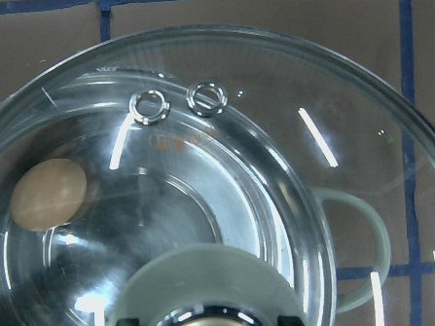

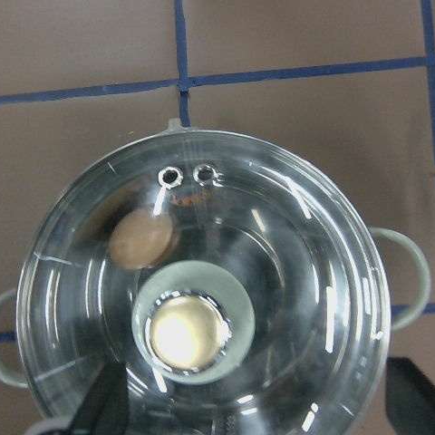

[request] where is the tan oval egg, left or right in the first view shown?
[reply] Left
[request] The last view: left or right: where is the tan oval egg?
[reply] Left
